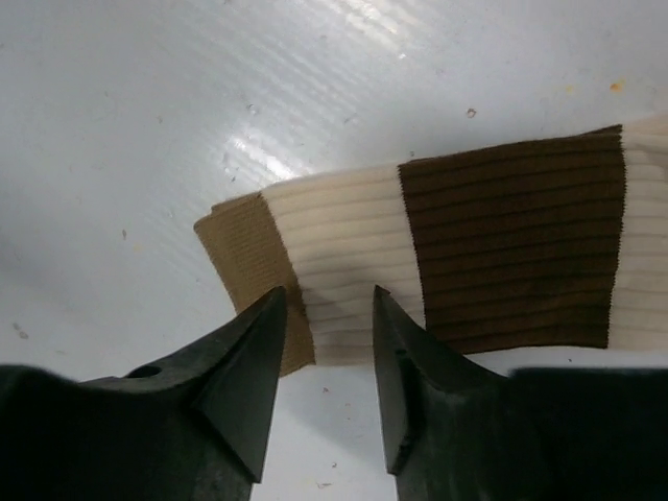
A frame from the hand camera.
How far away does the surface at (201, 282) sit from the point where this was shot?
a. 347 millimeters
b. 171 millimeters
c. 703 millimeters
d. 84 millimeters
b

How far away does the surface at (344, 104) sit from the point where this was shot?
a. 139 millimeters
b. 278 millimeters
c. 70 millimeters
a

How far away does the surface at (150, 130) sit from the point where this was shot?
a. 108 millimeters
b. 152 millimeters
b

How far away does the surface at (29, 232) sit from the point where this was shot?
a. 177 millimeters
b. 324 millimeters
a

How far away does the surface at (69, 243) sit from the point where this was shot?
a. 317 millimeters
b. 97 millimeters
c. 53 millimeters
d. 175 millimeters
d

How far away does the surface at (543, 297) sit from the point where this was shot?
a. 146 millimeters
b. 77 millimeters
a

